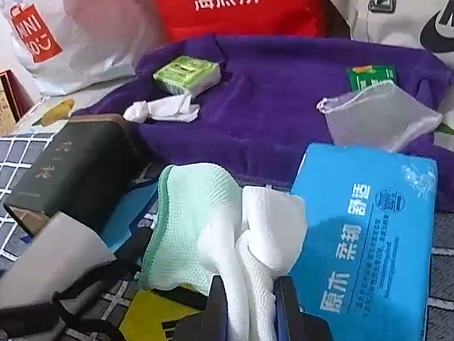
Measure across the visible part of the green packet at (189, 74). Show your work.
Physical span ≈ 6.4 cm
Opposite edges: (166, 90), (210, 61)
Span in the image = √((210 - 166)² + (90 - 61)²) = 53 px
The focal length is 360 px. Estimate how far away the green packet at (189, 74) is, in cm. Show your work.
Distance = focal length · physical span / span in the image = 360 · 6.4 / 53 = 43.5 cm
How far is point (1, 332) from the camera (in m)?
0.139
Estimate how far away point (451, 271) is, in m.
0.207
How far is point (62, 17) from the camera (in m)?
0.390
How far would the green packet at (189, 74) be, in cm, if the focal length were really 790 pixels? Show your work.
Distance = focal length · physical span / span in the image = 790 · 6.4 / 53 = 95.4 cm
